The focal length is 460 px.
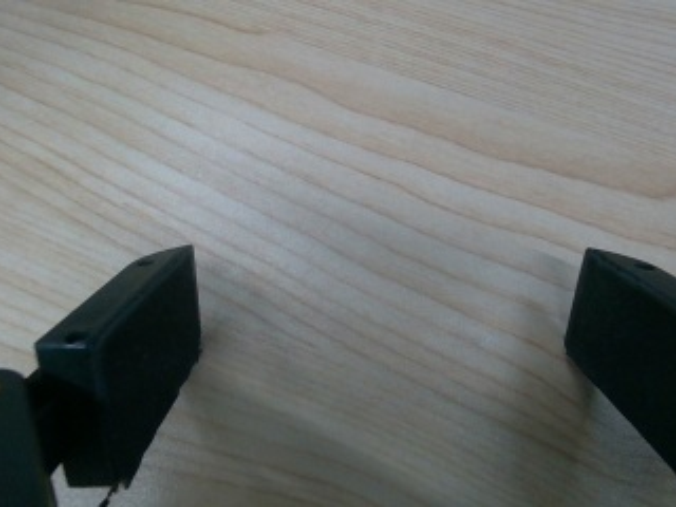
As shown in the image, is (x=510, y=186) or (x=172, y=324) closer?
(x=172, y=324)

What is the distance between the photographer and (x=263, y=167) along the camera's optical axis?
0.405 feet

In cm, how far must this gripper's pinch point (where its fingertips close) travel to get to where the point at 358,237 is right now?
1.3

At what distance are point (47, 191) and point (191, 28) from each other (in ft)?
0.234

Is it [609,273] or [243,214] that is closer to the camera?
[609,273]

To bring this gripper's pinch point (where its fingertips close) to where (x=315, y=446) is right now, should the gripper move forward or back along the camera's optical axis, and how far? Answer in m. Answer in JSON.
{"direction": "back", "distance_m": 0.021}

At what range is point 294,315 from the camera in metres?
0.104

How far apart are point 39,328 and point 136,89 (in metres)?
0.075

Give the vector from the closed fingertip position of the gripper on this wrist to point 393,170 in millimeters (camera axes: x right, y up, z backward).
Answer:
(6, 31, -11)

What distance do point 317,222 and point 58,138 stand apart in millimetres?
80

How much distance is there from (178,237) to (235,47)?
0.231ft

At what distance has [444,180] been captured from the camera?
12.2 cm

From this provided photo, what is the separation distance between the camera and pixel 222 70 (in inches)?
5.56

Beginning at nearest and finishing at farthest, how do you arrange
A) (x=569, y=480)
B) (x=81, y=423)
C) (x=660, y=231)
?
1. (x=81, y=423)
2. (x=569, y=480)
3. (x=660, y=231)

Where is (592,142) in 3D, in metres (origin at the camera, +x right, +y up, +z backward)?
(0.071, 0.031, -0.128)

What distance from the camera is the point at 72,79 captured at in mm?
140

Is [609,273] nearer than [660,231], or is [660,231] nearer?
[609,273]

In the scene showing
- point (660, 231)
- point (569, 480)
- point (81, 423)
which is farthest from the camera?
point (660, 231)

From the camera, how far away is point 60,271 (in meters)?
0.110

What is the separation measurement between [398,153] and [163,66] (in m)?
0.079

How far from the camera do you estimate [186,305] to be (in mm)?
85

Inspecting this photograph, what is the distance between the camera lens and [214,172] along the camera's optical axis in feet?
0.404

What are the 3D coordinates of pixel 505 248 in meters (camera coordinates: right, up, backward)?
(0.041, 0.001, -0.112)

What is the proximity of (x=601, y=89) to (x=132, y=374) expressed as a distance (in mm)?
146

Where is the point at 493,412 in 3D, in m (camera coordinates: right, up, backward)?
(0.032, -0.033, -0.095)

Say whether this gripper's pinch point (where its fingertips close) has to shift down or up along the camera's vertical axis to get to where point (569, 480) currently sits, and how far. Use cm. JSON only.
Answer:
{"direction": "down", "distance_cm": 3.6}

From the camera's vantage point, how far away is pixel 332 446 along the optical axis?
0.092m
